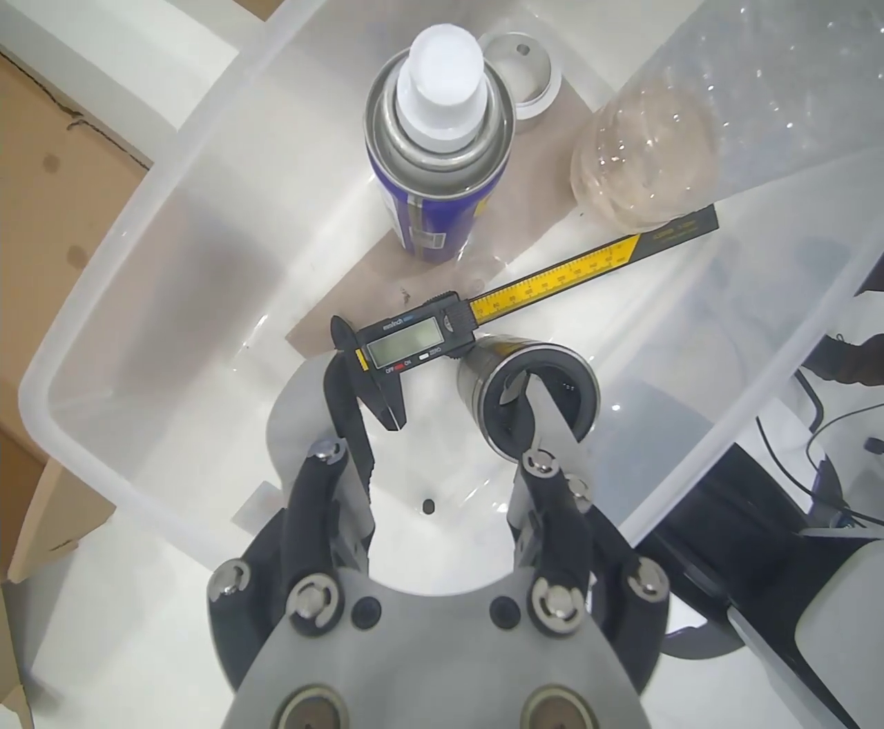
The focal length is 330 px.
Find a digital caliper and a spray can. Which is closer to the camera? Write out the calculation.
Digital caliper: pixel (416, 338), depth ≈ 18.0 cm
Spray can: pixel (443, 172), depth ≈ 9.0 cm
Comparison: 9.0 < 18.0
Answer: spray can
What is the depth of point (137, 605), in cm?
22.0
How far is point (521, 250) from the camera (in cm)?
19.1
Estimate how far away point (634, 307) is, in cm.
20.0
